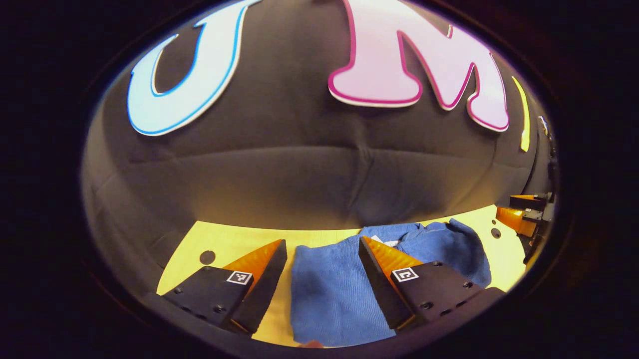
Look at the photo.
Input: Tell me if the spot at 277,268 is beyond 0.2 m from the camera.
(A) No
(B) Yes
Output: A
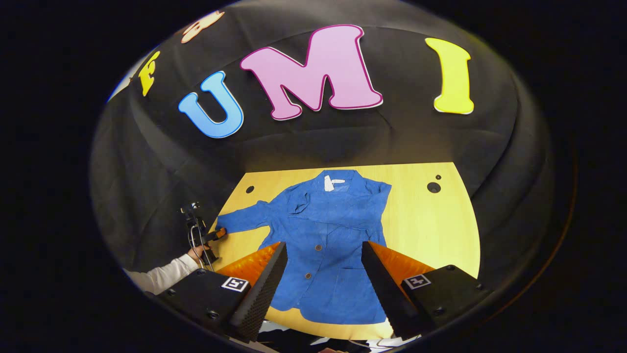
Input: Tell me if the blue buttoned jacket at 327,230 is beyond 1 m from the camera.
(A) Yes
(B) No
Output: B
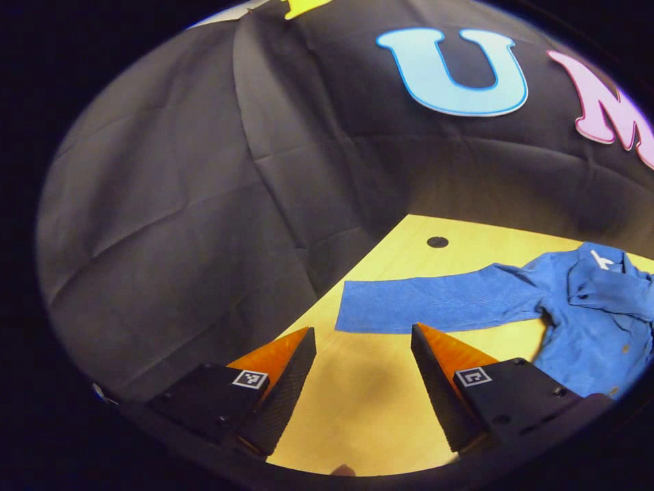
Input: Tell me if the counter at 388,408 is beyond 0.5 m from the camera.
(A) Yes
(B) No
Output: B
